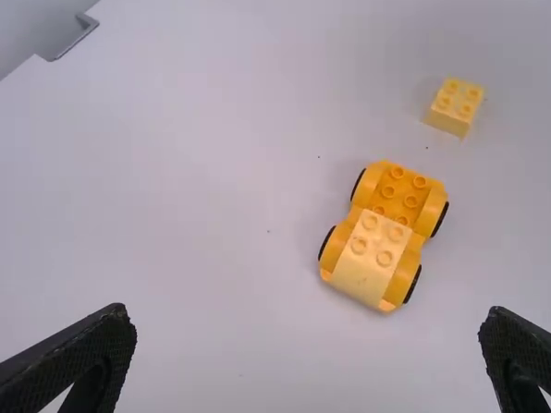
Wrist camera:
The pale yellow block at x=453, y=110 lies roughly 22.9 centimetres from the fingertips.
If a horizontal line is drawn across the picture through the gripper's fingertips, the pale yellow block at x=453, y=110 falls above it.
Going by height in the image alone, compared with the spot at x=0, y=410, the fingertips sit higher.
